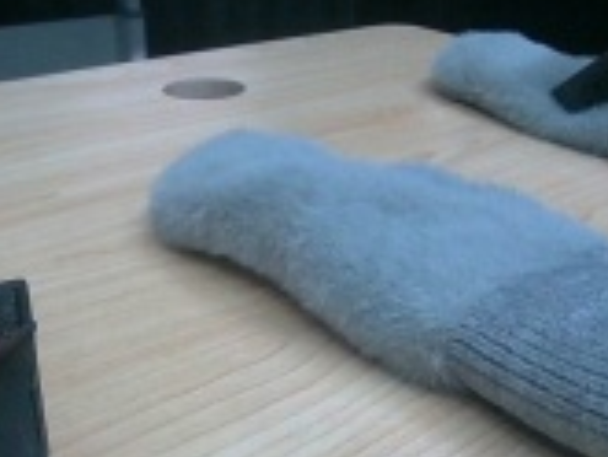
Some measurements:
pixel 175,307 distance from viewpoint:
10.4 inches
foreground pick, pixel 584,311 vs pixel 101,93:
pixel 584,311
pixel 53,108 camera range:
18.5 inches
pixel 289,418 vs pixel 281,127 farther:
pixel 281,127
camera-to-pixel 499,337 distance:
7.9 inches
